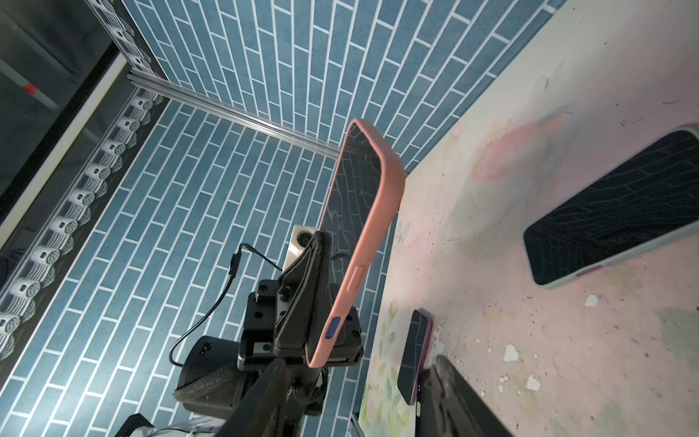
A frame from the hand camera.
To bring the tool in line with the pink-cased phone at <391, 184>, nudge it right.
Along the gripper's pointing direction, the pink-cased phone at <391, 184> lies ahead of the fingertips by 3.2 centimeters.
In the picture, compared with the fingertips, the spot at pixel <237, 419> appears lower.
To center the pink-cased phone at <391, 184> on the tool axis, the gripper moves 1.6 centimeters right and 5.8 centimeters up.
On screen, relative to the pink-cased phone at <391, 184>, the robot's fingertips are lower.
